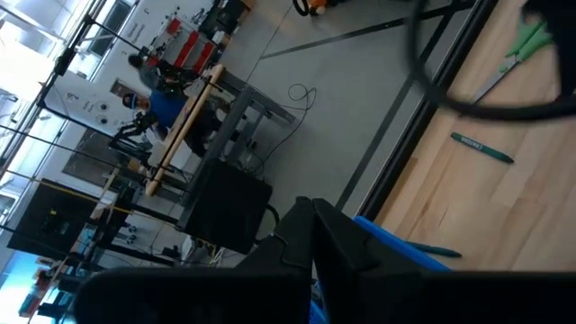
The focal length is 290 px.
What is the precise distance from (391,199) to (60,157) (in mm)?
3890

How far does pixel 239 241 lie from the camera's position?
7.274 ft

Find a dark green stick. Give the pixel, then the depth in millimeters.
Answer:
(481,148), 358 millimeters

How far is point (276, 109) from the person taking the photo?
2830mm

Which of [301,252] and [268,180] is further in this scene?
[268,180]

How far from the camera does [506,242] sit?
296mm

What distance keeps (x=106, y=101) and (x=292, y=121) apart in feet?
7.69

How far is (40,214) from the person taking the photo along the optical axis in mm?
2198

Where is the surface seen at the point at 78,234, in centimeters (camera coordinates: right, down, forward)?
(-170.1, 56.3, 232.4)

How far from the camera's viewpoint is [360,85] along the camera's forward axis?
86.99 inches

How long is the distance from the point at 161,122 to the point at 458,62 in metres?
2.78

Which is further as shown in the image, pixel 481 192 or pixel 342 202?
pixel 342 202

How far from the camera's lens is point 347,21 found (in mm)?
2893

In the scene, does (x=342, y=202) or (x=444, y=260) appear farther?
(x=342, y=202)

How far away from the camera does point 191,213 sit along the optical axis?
6.649 ft

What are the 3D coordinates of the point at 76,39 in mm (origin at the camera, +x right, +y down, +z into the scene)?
(-2457, -1448, 3326)

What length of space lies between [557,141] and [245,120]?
2.96m

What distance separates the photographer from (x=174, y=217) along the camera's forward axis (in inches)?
104.42
